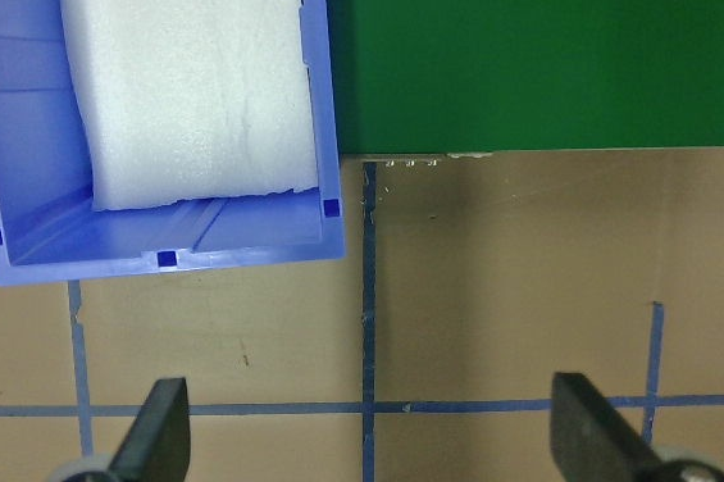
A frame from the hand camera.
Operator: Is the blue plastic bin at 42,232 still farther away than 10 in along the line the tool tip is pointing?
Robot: No.
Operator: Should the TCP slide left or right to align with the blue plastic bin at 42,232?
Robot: That's left.
